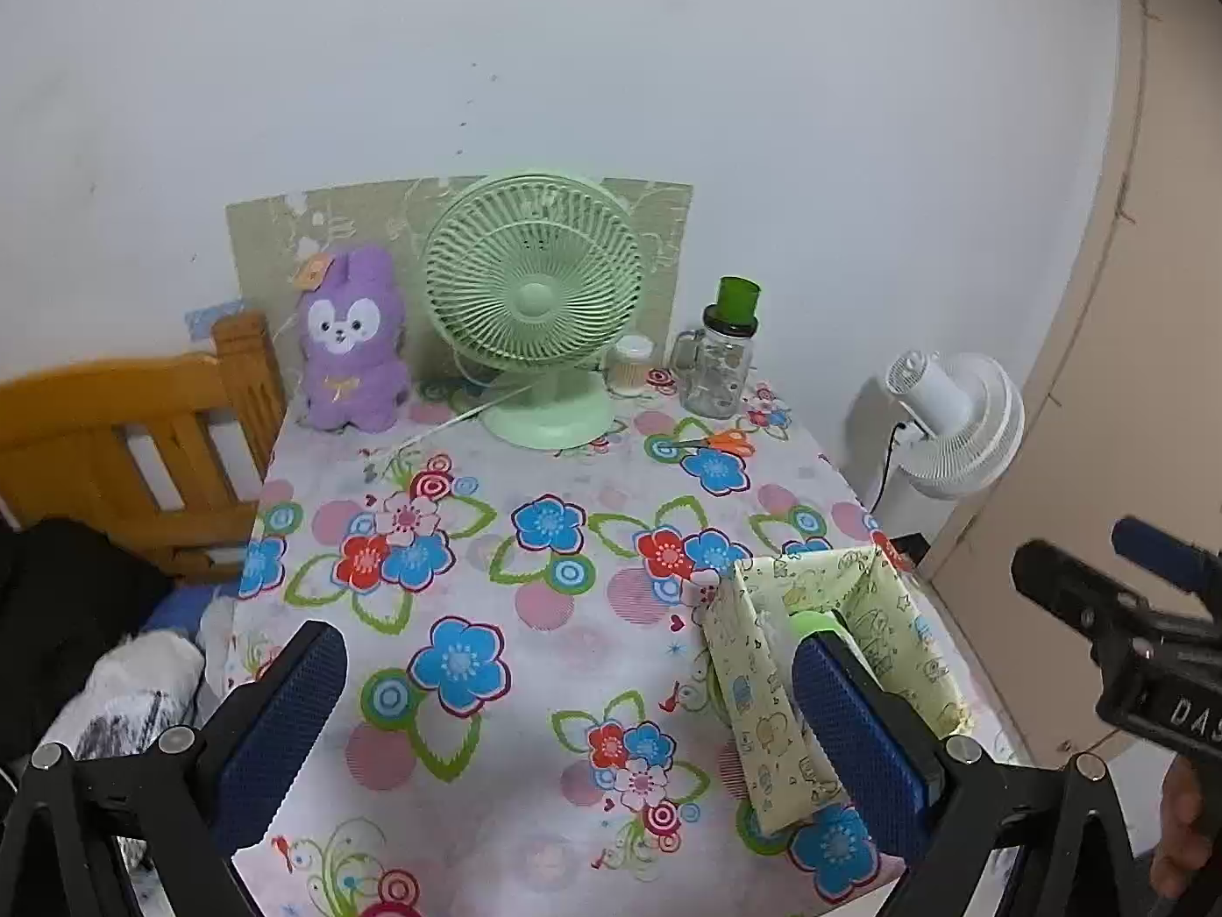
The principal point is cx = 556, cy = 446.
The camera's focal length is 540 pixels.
Provide the 3D position vector of the green desk fan in the camera's frame, axes x right, y down, z forward, in centimetres.
Answer: (-2.9, -18.3, 45.3)
Where is the green lid located with respect to the camera? Answer as x, y, z in centimetres, with axes x right, y down, z forward.
Answer: (21.0, -21.4, 61.2)
How many centimetres is the purple plush toy from the camera along each axis? The axes are x right, y down, z forward; give signed x, y, z.
Answer: (-25.0, -18.2, 58.0)
